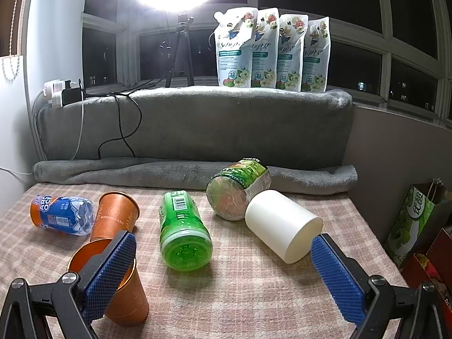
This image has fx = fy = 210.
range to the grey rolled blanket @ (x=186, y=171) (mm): 430
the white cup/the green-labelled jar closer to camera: white cup
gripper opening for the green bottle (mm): 58
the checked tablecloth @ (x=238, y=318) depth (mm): 193
